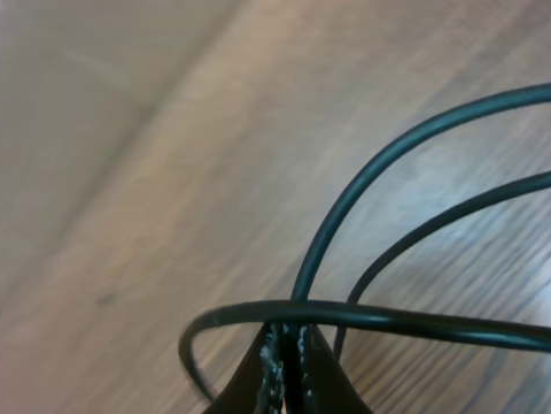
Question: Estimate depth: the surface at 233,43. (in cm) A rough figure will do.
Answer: 26 centimetres

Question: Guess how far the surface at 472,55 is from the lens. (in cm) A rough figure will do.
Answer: 18 centimetres

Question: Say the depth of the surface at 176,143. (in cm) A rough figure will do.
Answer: 26 centimetres

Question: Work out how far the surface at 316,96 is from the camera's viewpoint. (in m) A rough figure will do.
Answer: 0.22 metres

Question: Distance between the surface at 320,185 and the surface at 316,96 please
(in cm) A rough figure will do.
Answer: 6 centimetres

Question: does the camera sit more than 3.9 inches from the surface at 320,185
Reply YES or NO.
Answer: YES

